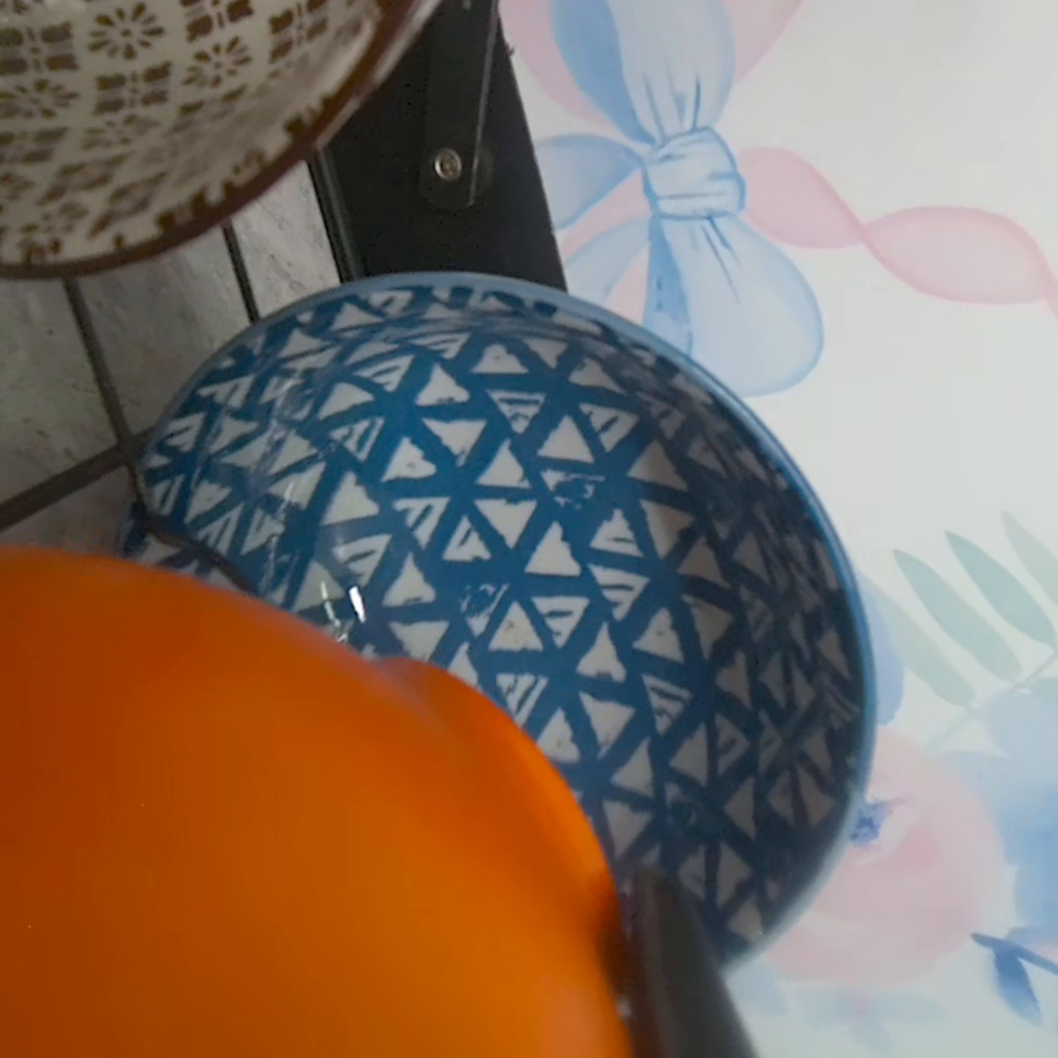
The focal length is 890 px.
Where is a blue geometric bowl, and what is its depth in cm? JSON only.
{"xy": [460, 467], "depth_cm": 17.4}
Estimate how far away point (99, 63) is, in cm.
11.6
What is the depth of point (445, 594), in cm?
18.2
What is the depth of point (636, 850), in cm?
15.9
